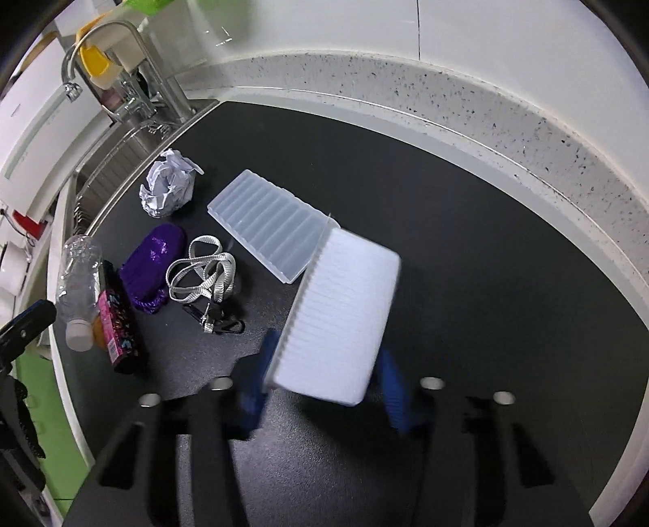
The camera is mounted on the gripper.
Prompt: 2.6 cm of clearance, enough for the white ribbed plastic tray? Reply YES or NO.
Response: NO

Prompt: Measure the white ribbed plastic tray at (340,320) to the grey lanyard at (202,271), straight line. Report lengths in cm. Number only.
Response: 12.7

Prompt: In this image, which is closer: the paper ball or the white ribbed plastic tray?
Response: white ribbed plastic tray

Prompt: In terms of distance to the camera, which is greater: the grey lanyard or the mat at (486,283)?
Response: grey lanyard

